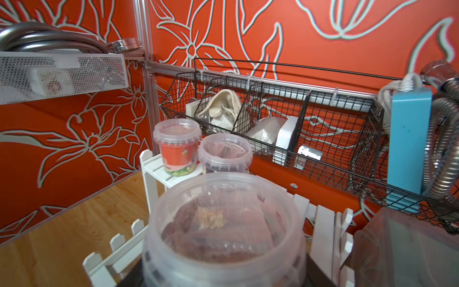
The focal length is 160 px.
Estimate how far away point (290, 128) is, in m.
0.315
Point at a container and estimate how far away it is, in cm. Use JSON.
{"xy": [172, 140], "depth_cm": 22.6}
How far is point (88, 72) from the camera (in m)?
0.392
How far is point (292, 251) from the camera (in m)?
0.066
